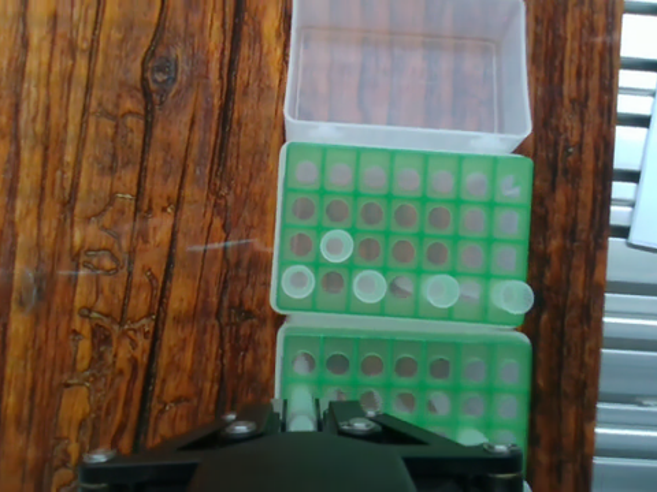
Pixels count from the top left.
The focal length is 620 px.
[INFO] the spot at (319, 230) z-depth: 29.8 cm.
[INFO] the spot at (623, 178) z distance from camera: 44.5 cm.
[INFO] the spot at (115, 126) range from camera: 42.8 cm.
